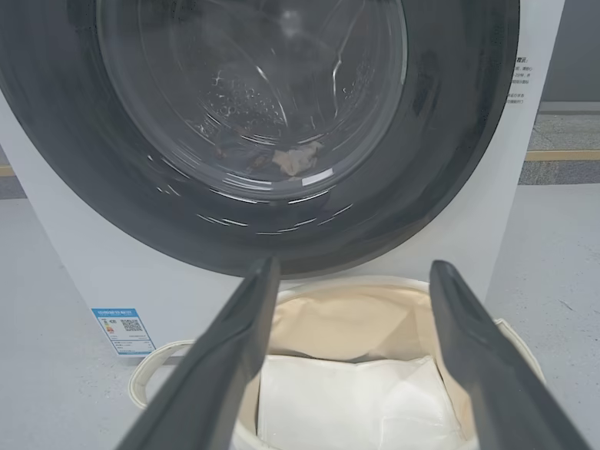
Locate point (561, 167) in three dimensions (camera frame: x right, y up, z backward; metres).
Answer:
(0.828, 0.187, -1.083)

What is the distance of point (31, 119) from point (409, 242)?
428 mm

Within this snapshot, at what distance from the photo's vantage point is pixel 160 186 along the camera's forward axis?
451 mm

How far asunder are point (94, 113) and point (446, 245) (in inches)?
17.20

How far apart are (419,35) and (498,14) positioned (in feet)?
0.23

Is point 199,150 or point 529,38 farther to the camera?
point 199,150

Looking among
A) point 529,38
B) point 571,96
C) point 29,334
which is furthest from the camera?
point 571,96

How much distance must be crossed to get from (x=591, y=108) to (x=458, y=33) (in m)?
1.22

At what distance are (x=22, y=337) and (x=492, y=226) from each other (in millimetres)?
895

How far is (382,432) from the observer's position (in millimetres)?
479

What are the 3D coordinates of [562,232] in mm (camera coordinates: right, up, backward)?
(669, -19, -869)

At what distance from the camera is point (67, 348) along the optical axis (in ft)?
2.56

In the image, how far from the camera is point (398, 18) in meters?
0.34

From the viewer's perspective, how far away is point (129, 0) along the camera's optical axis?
0.40 meters

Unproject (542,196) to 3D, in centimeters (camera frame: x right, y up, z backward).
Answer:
(70.5, 8.5, -100.3)

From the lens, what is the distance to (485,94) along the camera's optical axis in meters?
0.34

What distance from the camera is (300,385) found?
51.5 cm

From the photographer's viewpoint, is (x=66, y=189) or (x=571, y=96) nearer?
(x=66, y=189)

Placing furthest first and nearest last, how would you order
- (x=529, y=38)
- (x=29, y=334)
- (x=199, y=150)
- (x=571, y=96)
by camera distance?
(x=571, y=96) > (x=29, y=334) > (x=199, y=150) > (x=529, y=38)

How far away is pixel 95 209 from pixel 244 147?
18.4cm

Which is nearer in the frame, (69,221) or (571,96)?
(69,221)

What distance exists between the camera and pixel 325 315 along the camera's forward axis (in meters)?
0.53

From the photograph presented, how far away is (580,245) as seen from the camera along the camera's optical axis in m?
0.82
